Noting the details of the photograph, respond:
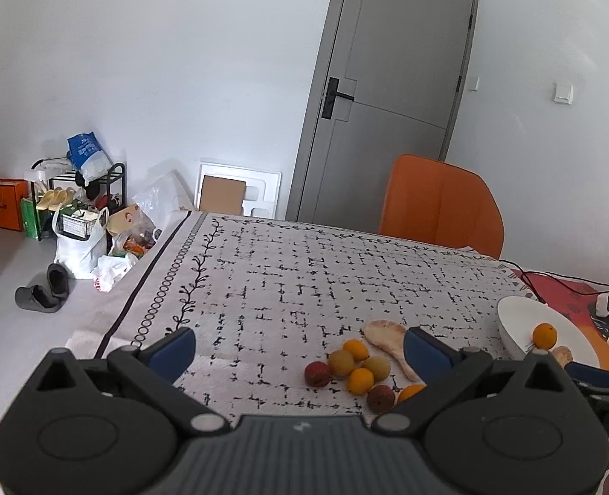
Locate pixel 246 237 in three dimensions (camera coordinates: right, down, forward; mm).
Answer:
(-94, -17, 514)

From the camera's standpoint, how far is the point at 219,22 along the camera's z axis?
4.467 feet

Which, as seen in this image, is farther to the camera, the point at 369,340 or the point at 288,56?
the point at 288,56

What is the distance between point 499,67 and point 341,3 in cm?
91.5

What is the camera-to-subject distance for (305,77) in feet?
5.078

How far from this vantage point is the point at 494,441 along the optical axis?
0.046 m

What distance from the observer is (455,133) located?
66.34 inches

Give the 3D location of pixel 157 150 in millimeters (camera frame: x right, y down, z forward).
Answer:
(-856, -569, 1649)

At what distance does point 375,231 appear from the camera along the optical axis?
1980 millimetres

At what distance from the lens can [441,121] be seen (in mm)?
1704

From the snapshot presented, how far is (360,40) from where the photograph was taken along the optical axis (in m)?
1.465

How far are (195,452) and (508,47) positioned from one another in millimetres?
1885

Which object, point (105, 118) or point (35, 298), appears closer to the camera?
point (35, 298)

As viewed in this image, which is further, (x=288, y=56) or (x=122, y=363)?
(x=288, y=56)

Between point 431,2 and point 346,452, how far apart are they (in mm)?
2125

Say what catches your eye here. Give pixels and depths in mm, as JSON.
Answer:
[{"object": "grey door", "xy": [394, 97], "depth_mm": 1626}, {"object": "shoe rack", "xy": [79, 196], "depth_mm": 1500}, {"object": "plate", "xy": [514, 315], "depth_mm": 409}]

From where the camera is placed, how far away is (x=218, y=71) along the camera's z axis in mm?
1492

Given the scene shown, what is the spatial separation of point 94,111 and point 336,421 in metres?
2.098
